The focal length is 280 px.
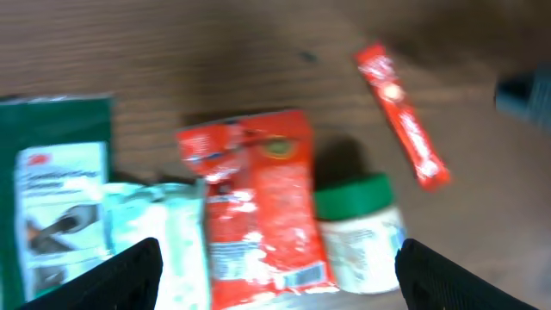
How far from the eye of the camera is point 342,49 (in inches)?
11.17

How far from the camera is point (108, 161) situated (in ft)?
0.786

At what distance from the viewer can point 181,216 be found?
225mm

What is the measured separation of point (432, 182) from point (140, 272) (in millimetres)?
284

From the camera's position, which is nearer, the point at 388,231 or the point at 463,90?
the point at 388,231

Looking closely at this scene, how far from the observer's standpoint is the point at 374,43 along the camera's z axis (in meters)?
0.289

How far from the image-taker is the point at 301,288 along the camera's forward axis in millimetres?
237

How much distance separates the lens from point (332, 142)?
10.82 inches

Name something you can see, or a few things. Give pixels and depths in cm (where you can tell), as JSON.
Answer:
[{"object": "red pouch", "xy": [258, 211], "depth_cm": 22.4}, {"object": "green-lidded jar", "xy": [356, 232], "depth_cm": 20.6}, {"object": "pale teal packet", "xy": [163, 241]}, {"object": "stick packet", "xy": [402, 116], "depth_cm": 27.5}]

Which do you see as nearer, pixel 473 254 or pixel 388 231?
pixel 388 231

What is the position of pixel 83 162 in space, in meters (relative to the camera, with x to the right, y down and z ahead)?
(-0.161, 0.006, 0.230)

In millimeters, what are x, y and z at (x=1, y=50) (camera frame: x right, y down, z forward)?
(-238, -90, 239)

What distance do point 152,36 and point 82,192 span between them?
15.1cm

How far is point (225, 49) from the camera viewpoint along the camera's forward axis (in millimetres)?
267

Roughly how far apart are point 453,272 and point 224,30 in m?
0.266

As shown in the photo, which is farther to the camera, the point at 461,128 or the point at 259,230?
the point at 461,128

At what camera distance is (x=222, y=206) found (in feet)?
0.741

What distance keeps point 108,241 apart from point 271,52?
22.3 cm
